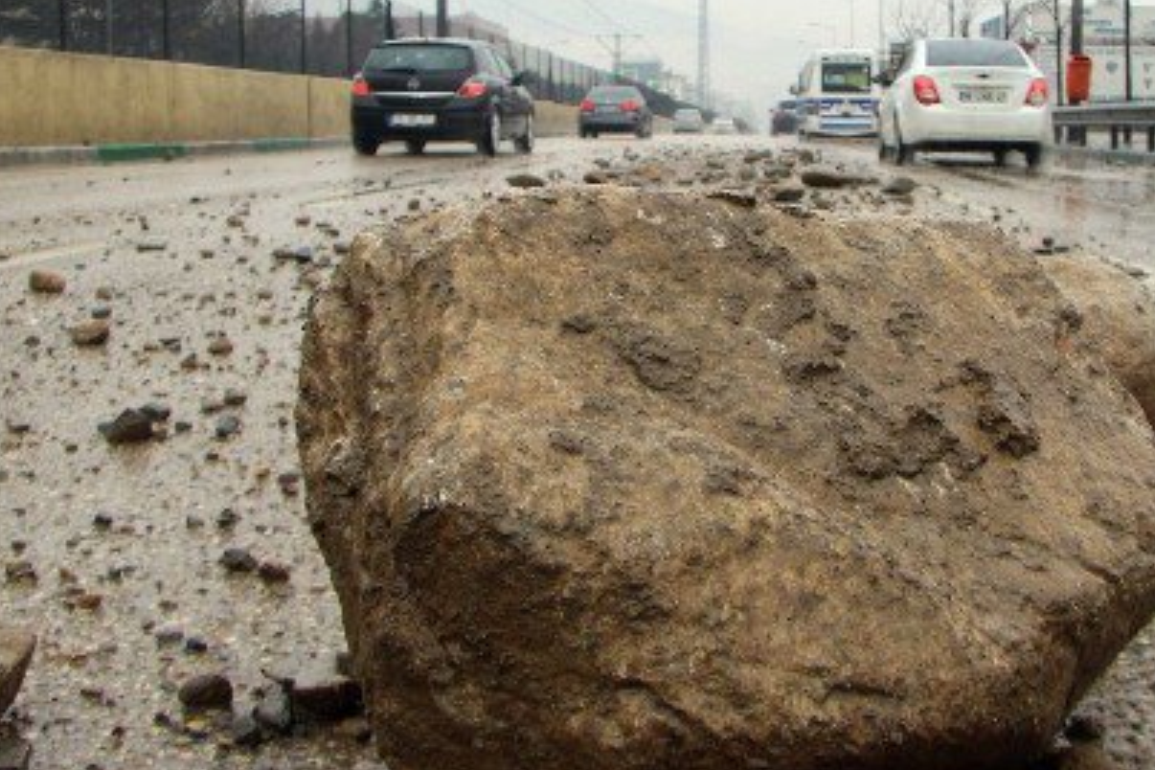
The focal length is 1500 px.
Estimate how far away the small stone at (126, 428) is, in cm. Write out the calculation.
Endpoints: (99, 429), (162, 423)
Physical size ≈ 14.4 cm
Apparent size = √((162 - 99)² + (429 - 423)²) = 63 px
Depth = focal length × physical size / apparent size = 1500 × 14.4 / 63 = 342.9 cm
